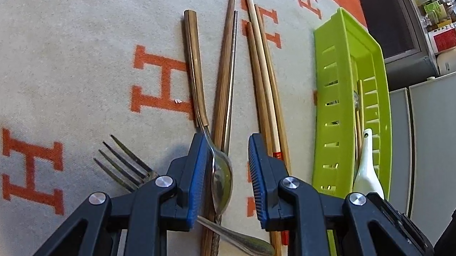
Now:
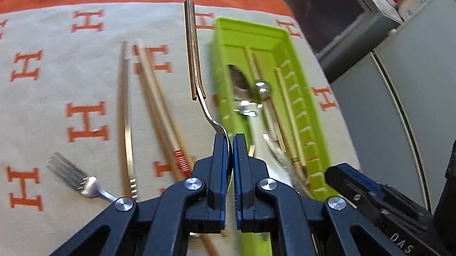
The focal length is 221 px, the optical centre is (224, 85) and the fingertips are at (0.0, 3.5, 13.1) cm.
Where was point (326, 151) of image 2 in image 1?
[388, 181]
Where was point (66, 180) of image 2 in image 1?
[115, 176]
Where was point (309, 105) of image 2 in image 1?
[384, 129]
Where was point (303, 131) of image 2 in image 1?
[374, 152]
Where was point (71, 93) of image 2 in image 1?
[146, 31]
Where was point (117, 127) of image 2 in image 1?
[212, 103]
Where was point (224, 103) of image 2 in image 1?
[335, 106]
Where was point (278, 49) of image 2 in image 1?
[365, 61]
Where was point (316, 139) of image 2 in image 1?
[381, 165]
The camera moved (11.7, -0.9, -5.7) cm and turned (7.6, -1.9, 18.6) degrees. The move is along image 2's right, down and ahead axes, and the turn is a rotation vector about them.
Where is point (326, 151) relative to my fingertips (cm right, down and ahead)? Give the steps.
Match in image 1: (388, 181)
Lens distortion: too large to triangulate
Estimated depth ≈ 23.4 cm
Right of the camera ≈ 12.1 cm
Down from the camera ≈ 7.8 cm
From the fingertips = (right, down, depth) - fingertips = (12.1, 7.8, 23.4) - (0.0, 3.5, 13.1) = (12.1, 4.3, 10.3) cm
Would closing now pinch that exact spot? no
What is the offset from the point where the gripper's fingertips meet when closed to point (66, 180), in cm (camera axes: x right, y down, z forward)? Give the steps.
Match in image 1: (115, 176)
Lens distortion: too large to triangulate
Estimated depth ≈ 16.2 cm
Right of the camera ≈ -15.6 cm
Down from the camera ≈ 9.5 cm
From the fingertips = (right, down, depth) - fingertips = (-15.6, 9.5, 16.2) - (0.0, 3.5, 13.1) = (-15.6, 6.0, 3.1) cm
Would closing now pinch that exact spot? no
